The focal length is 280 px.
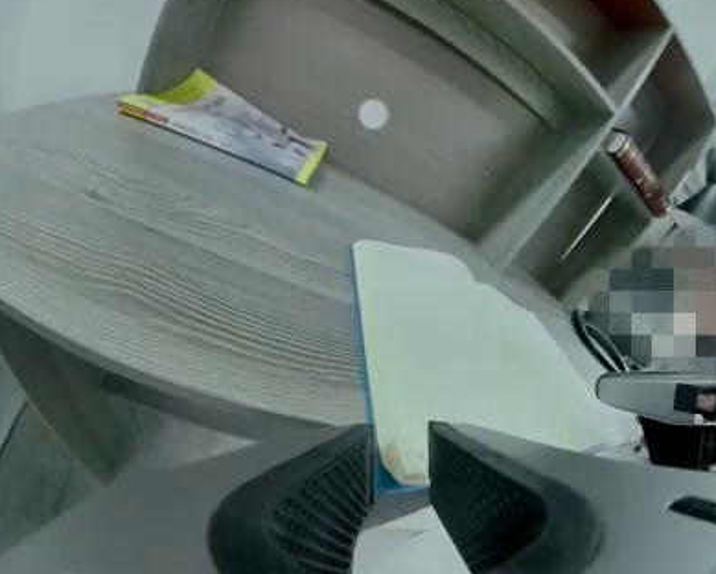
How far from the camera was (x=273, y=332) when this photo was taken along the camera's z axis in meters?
0.143

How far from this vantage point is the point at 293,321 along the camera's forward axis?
0.156m

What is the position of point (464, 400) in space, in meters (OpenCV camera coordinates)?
(0.063, 0.070, 0.154)

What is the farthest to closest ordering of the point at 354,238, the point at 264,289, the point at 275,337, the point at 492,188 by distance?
the point at 492,188
the point at 354,238
the point at 264,289
the point at 275,337

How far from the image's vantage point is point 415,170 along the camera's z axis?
1.591ft

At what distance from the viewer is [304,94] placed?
0.414 m

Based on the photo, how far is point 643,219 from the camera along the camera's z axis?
15.20 inches

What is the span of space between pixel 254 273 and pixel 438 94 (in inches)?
17.36

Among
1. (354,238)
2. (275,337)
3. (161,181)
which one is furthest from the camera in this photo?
(354,238)

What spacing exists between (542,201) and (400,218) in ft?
0.808

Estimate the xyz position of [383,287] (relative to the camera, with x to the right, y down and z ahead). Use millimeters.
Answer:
(21, 1, 224)

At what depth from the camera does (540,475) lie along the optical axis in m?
0.054

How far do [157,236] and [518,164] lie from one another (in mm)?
570

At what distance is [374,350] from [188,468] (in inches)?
4.48

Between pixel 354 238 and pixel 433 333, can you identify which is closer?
pixel 433 333

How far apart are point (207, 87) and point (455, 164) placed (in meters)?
0.452

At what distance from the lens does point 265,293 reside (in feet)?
0.533

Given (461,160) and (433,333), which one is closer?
(433,333)

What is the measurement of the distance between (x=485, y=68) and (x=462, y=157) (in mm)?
162

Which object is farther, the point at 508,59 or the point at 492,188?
the point at 492,188

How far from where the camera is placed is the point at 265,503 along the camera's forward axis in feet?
0.187

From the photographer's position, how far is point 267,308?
15.5 centimetres

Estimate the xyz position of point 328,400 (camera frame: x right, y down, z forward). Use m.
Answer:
(-0.015, 0.053, 0.126)
